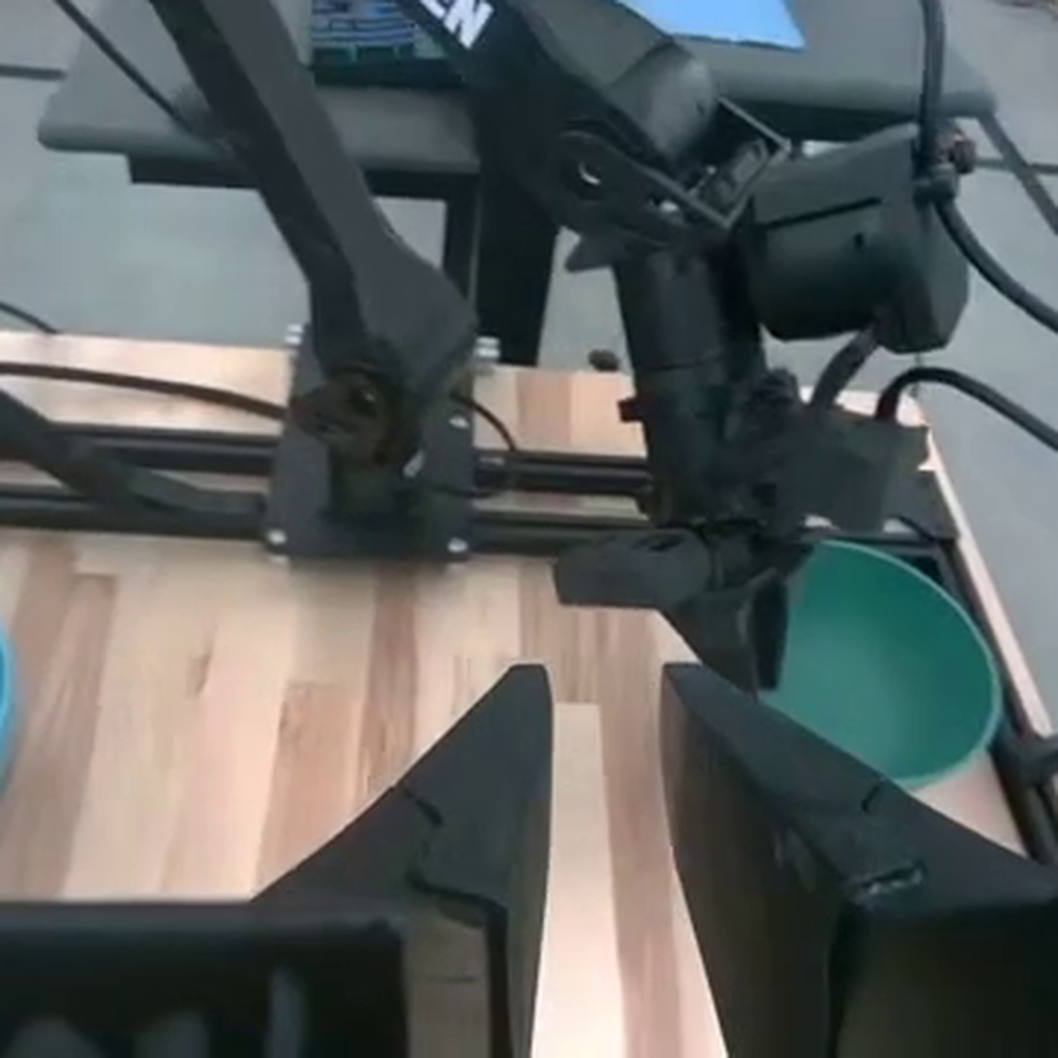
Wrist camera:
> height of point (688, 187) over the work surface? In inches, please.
Its height is 11.4 in.
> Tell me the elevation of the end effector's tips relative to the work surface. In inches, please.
The tips are 14.8 in up.
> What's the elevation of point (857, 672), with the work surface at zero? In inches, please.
Its height is 1.0 in.
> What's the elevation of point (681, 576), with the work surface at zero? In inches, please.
Its height is 7.8 in.
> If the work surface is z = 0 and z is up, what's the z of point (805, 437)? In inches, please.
It's 8.6 in up.
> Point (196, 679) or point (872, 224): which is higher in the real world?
Point (872, 224) is higher.
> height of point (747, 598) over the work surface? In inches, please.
It's 6.5 in up.
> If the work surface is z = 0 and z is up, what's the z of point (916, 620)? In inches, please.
Its height is 2.2 in.
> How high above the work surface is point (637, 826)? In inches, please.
It's 0.0 in up.
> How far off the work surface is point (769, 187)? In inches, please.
It's 11.5 in up.
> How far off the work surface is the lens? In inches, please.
It's 18.6 in up.
